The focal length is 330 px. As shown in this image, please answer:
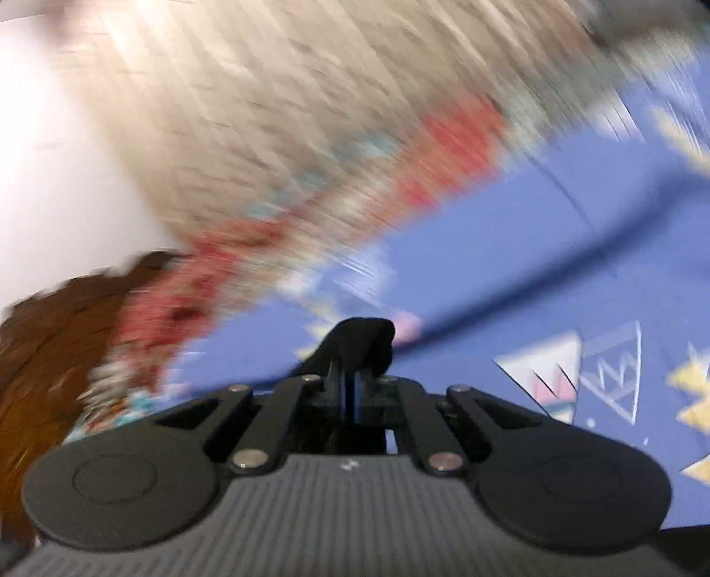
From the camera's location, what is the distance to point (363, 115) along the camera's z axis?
3.298ft

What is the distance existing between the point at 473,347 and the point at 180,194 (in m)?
1.359

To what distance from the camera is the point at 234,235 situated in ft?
3.335

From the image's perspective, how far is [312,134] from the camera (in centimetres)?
106.8

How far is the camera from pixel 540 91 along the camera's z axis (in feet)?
1.359

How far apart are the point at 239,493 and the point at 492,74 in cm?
117.0

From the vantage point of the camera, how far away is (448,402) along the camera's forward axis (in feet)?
0.266

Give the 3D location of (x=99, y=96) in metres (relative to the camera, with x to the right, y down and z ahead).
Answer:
(-1.205, -0.956, 1.051)

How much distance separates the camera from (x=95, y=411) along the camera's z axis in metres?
0.659

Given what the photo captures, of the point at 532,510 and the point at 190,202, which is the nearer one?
the point at 532,510

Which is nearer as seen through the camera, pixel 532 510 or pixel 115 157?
pixel 532 510

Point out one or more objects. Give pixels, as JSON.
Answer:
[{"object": "white wall", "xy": [53, 156]}, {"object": "black pants", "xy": [362, 340]}]

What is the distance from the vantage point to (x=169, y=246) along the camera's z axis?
4.077 ft

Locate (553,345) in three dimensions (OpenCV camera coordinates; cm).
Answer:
(18.9, 5.2, 23.0)

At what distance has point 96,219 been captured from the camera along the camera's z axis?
0.992 m

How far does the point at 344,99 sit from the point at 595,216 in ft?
3.162

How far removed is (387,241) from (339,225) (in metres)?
0.143

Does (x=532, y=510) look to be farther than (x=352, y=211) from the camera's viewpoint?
No
